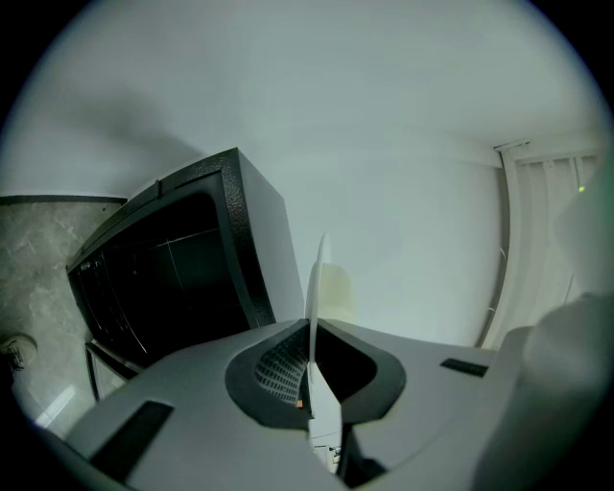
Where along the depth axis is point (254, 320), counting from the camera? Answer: The depth is 15.7 centimeters.
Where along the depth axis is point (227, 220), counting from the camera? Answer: The depth is 13.8 centimeters.
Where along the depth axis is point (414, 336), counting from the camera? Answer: The depth is 78.1 centimeters.
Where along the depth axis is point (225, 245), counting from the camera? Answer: The depth is 14.2 centimeters.
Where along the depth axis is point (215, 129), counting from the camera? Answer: The depth is 40.0 centimeters.
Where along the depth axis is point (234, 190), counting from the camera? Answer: The depth is 13.4 centimeters.
